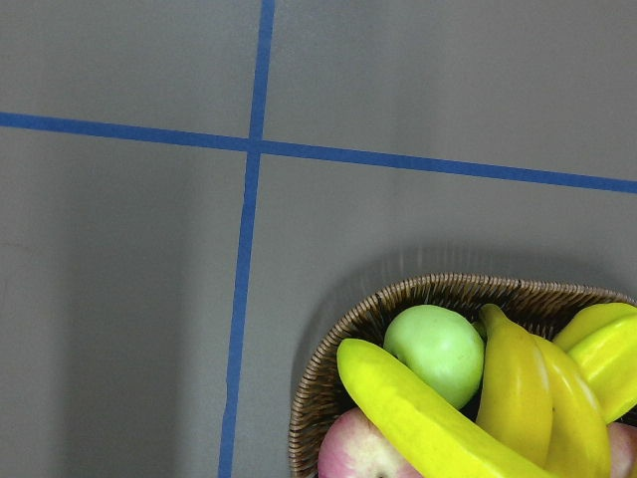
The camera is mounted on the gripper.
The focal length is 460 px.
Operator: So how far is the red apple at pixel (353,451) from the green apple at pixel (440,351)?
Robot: 8.3 cm
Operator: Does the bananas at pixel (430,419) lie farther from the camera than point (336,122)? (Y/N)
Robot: N
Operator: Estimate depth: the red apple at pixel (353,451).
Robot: 28.4 cm
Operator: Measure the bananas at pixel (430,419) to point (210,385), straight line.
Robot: 17.2 cm
